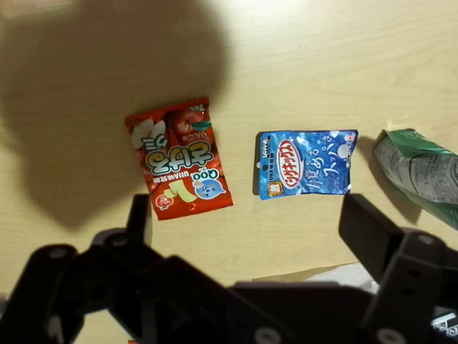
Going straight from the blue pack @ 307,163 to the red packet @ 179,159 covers sixteen centimetres.
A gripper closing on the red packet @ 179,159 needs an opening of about nine centimetres.
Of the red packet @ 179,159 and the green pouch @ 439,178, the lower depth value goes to the green pouch.
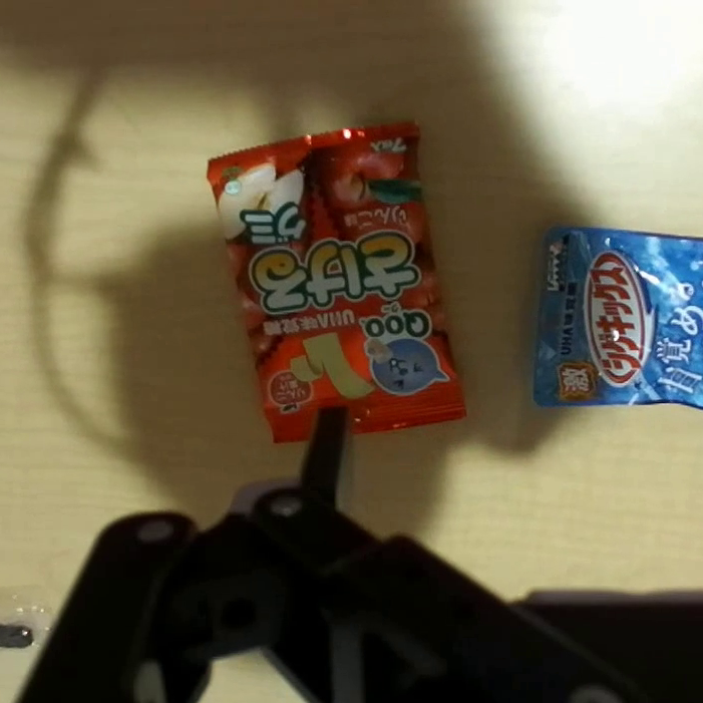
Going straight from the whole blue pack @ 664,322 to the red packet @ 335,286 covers sixteen centimetres.
